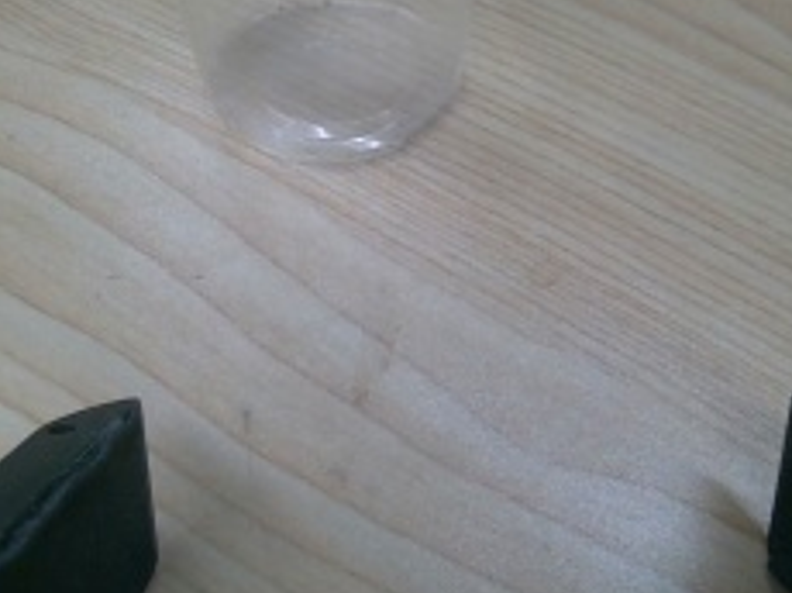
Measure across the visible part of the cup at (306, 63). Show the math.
Physical span: about 5.1 cm
Edges: (201, 63), (459, 63)
Span in the image = 459 - 201 = 258 px
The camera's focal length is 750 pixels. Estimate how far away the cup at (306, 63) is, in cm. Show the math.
Depth = focal length * physical span / span in the image = 750 * 5.1 / 258 = 14.8 cm
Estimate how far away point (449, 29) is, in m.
0.151
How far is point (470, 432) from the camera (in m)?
0.108
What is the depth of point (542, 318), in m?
0.118
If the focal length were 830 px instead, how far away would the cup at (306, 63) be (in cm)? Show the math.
Depth = focal length * physical span / span in the image = 830 * 5.1 / 258 = 16.4 cm
